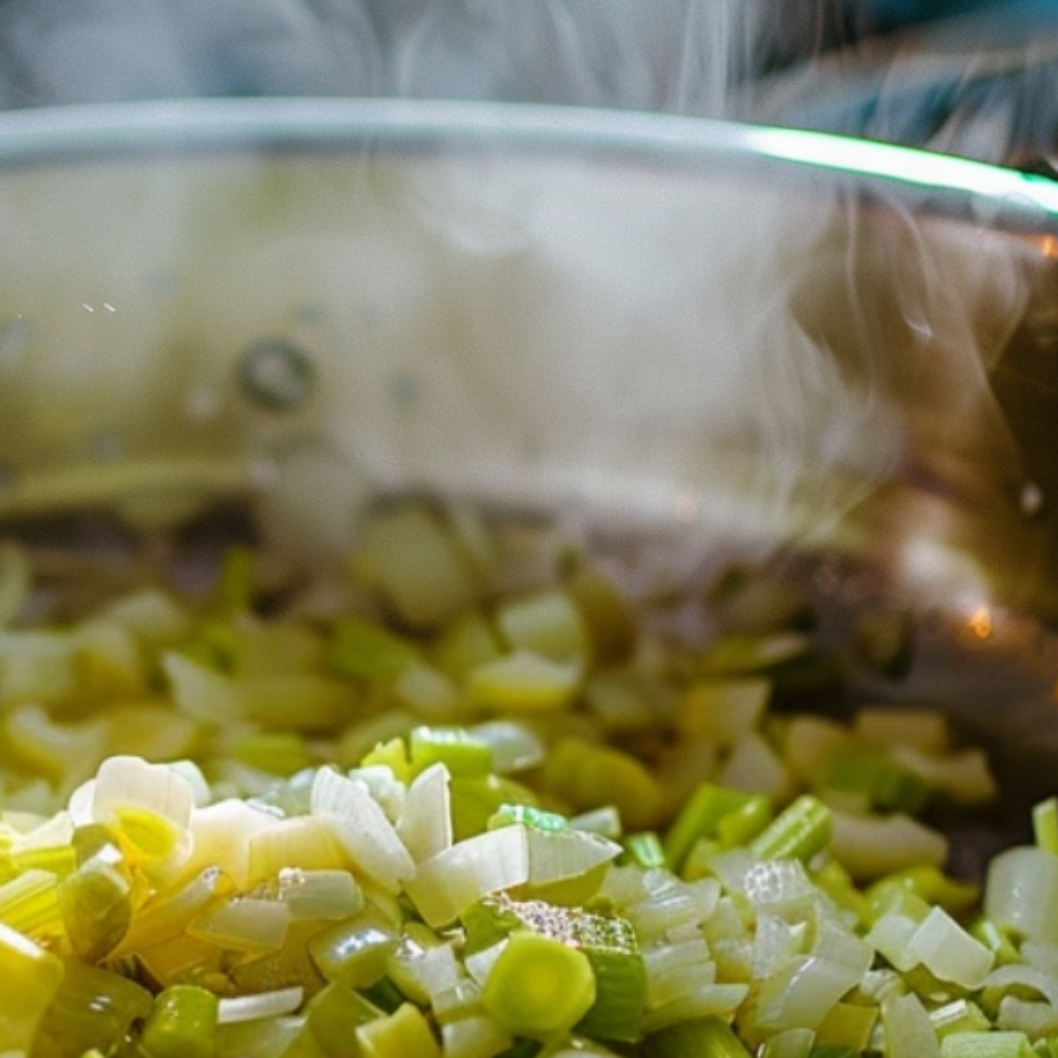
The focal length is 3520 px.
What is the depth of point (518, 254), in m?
0.51
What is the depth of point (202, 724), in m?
0.49
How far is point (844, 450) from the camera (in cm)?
50.3
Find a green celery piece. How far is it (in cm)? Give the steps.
Location: (600, 960)
Edges: (544, 901), (642, 1031)
Size in the image = √((642 - 544)² + (1031 - 901)²) = 163 px
Real size ≈ 1.7 cm
Distance from the camera = focal length · real size / size in the image = 3520 · 1.7 / 163 = 36.7 cm
